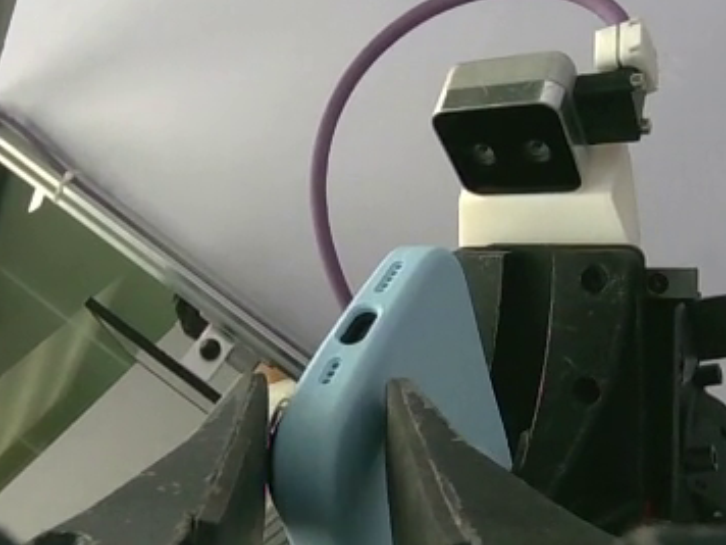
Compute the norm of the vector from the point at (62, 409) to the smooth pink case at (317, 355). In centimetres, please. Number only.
not in view
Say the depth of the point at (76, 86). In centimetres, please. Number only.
80.9
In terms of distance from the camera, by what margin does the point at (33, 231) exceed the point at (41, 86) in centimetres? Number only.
244.9
